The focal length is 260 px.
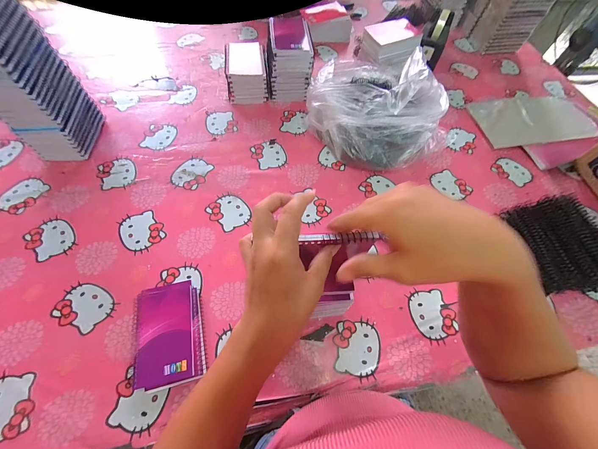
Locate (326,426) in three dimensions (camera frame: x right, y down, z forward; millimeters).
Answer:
(25, 187, 243)

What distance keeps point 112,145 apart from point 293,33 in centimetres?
54.0

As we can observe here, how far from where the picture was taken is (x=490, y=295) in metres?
0.195

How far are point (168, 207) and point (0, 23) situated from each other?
34.5 centimetres

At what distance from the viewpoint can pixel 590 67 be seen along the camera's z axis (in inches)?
56.64

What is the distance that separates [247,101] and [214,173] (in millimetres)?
233

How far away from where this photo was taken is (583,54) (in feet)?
4.676

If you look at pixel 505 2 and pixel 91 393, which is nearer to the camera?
pixel 91 393

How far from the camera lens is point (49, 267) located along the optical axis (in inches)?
17.61

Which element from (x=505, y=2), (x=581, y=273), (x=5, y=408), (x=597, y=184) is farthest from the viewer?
(x=505, y=2)

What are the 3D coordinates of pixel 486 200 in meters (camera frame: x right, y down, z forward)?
(0.398, -0.050, 0.555)

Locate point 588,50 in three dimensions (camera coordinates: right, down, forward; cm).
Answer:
(153.7, -92.5, 138.8)

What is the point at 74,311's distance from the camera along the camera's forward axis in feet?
1.380

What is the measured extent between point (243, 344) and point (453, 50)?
108.9 cm

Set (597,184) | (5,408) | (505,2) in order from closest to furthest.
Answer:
(5,408) < (597,184) < (505,2)

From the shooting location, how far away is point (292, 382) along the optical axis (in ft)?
1.257

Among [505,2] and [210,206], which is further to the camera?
[505,2]

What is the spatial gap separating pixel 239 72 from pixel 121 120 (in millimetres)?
303

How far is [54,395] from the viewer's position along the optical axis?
0.365 m

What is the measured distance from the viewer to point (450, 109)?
69.5 cm

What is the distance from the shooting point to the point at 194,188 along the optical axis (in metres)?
0.541

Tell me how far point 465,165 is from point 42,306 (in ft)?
2.791

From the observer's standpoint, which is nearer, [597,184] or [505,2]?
[597,184]
